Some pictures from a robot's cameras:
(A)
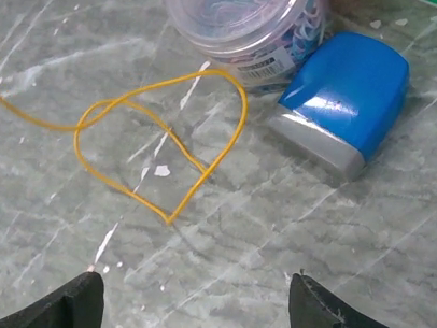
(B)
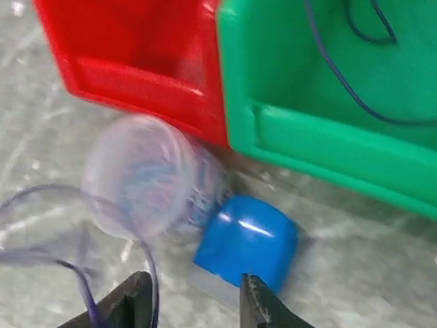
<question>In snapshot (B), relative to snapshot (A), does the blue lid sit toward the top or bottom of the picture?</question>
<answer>bottom</answer>
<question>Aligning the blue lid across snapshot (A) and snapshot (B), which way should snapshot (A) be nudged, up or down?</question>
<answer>down</answer>
